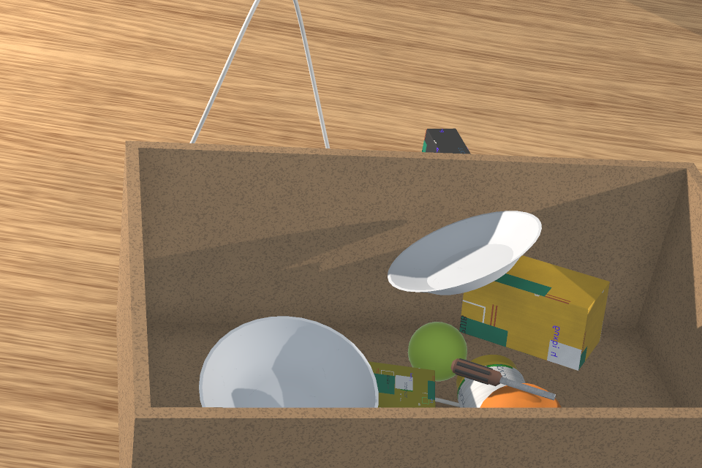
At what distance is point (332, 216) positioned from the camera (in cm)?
143.0

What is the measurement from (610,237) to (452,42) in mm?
718

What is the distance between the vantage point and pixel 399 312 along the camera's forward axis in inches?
59.76

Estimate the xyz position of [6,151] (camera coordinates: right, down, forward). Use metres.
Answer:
(-0.428, -0.103, 1.716)

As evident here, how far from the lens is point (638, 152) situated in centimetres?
193.3

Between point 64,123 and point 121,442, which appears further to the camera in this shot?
point 64,123

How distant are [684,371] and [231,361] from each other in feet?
1.622

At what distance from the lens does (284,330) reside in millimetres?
1307

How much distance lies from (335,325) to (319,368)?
0.682 feet

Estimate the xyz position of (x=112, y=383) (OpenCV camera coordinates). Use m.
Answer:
(-0.240, 0.151, 1.390)

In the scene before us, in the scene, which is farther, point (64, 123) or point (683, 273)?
point (64, 123)

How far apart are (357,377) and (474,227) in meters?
0.228

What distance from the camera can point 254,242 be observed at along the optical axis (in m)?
1.434

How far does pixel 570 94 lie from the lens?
6.727 feet

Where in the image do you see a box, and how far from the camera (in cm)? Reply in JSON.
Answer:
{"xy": [539, 311], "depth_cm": 134.6}

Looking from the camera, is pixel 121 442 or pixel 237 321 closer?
pixel 121 442

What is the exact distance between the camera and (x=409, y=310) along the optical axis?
4.981 ft

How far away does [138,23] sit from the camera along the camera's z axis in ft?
6.723
